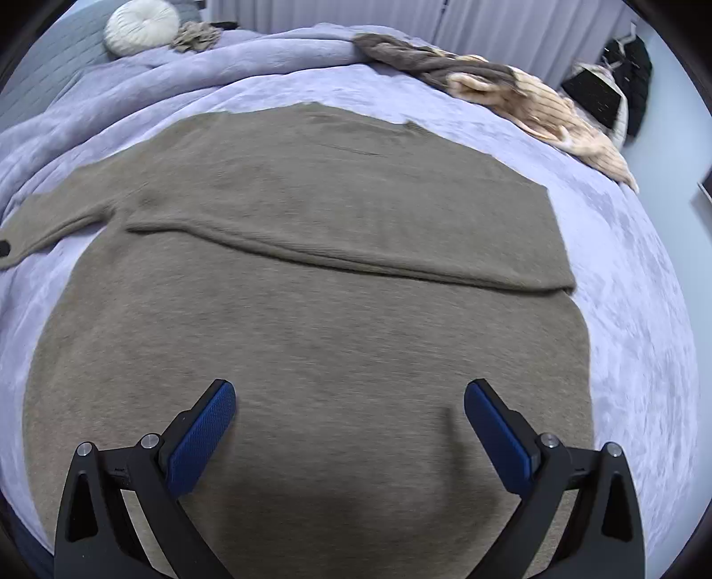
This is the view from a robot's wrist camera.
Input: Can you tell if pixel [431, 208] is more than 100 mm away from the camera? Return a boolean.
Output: True
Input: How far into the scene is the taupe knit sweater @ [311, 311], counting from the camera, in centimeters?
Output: Estimated at 15.4 cm.
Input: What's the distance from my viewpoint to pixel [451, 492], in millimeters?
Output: Around 110 mm.
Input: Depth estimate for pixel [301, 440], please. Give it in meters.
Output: It's 0.119 m away.
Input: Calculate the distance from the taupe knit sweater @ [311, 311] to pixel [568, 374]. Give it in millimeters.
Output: The distance is about 185 mm.
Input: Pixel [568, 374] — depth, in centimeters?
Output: Maybe 14.4 cm.
